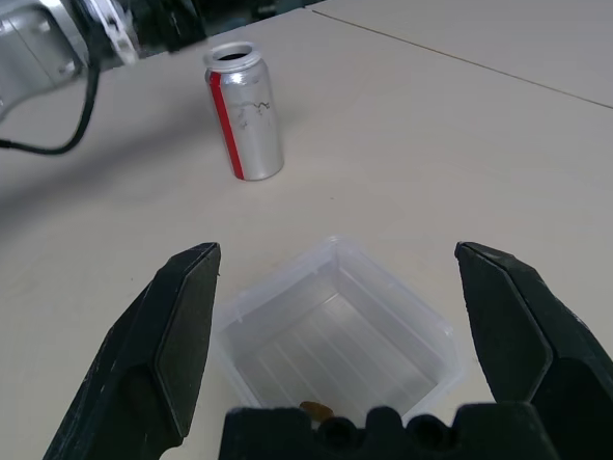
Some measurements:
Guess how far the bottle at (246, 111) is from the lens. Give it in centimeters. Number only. 35.2
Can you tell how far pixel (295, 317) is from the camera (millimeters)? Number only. 282
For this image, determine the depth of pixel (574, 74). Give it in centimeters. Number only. 49.8
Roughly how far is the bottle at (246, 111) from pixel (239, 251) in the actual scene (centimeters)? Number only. 12.1
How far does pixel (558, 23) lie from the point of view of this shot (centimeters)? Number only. 64.2
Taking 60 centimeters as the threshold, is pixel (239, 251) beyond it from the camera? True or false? false
